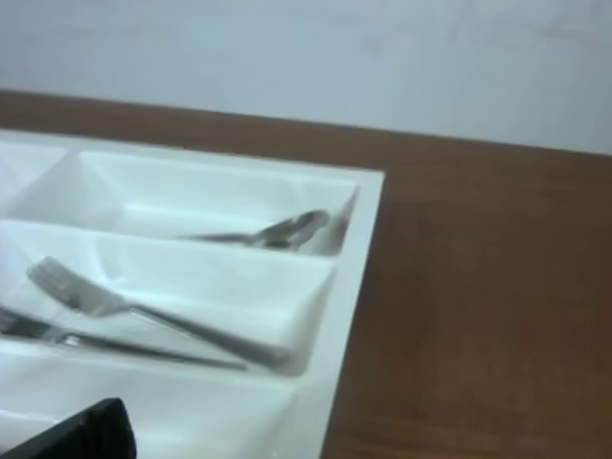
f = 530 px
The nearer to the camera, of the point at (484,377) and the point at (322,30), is the point at (484,377).
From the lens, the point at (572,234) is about 45.8 centimeters away.
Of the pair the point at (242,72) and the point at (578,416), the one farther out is the point at (242,72).
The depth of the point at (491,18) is 52.9 centimeters.
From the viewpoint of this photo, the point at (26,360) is 30.9 centimeters away.
